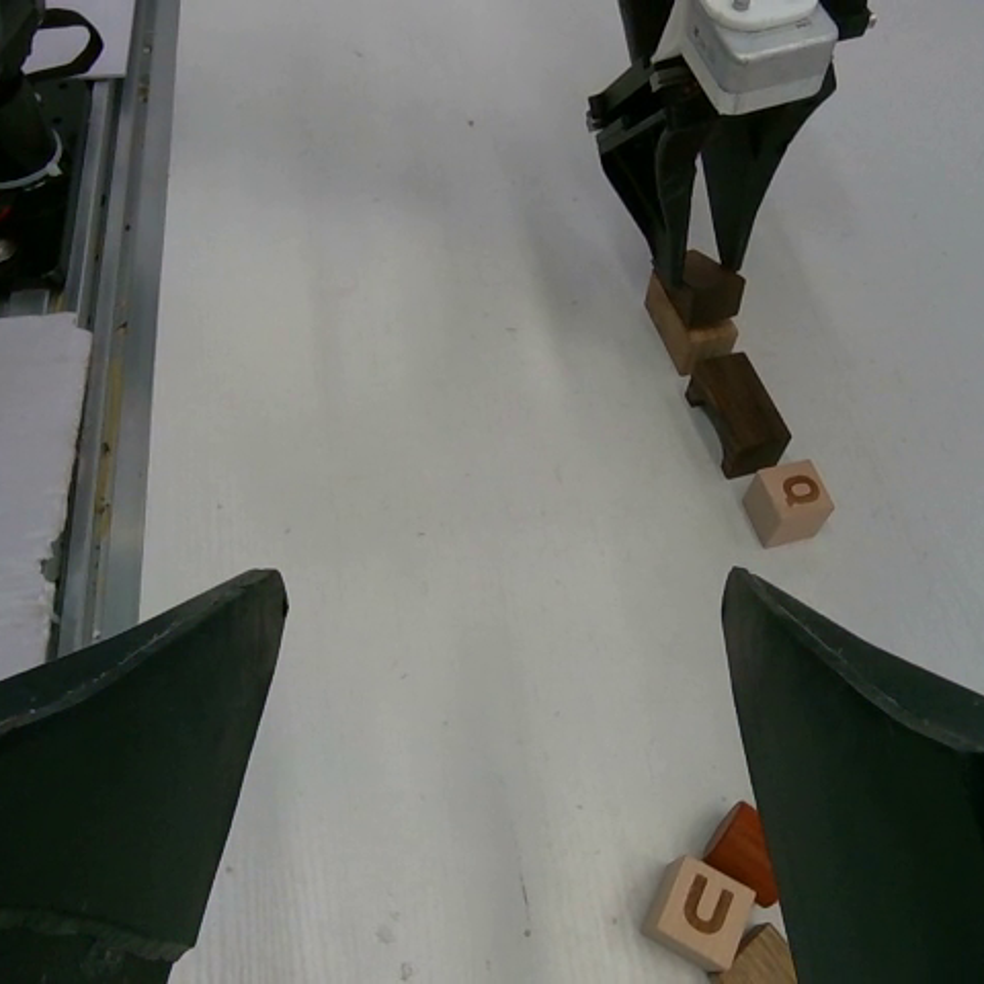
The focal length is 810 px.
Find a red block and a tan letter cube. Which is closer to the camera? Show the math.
Red block: pixel (745, 845), depth: about 30.9 cm
Tan letter cube: pixel (786, 503), depth: about 39.0 cm
Depths: 30.9 < 39.0
Closer: red block
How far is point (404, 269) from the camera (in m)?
0.49
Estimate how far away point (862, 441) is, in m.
0.45
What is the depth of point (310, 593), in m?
0.38
